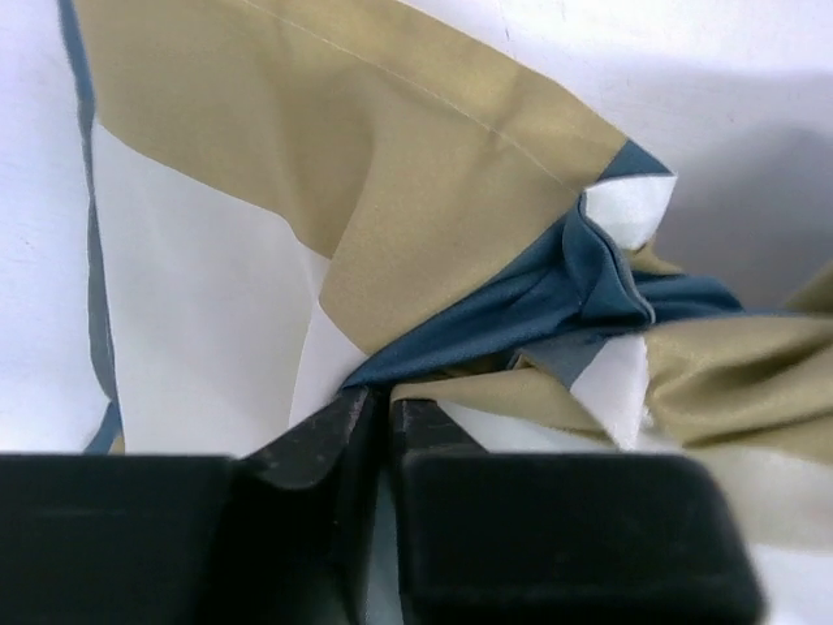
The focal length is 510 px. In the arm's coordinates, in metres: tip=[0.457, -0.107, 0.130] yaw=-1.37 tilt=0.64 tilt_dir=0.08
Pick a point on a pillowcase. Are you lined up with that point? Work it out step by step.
Pillowcase: at (430, 261)
Going straight down, the gripper lands at: (378, 298)
Gap right in the image ≈ 0.014 m
Gap up in the image ≈ 0.031 m
Image right, in the arm's axes = (cos(yaw), sin(yaw)) = (cos(-1.37), sin(-1.37)) = (0.199, -0.980)
Image up, in the arm's axes = (-sin(yaw), cos(yaw)) = (0.980, 0.199)
Move = gap right × image right + gap up × image up = 0.014 × (0.199, -0.980) + 0.031 × (0.980, 0.199) = (0.033, -0.008) m
Goal = tip + move = (0.457, -0.107) + (0.033, -0.008) = (0.490, -0.115) m
Length of the move = √(0.033² + (-0.008)²) = 0.034 m
Lined up (within 0.02 m)? 0.034 ≥ 0.02, so no
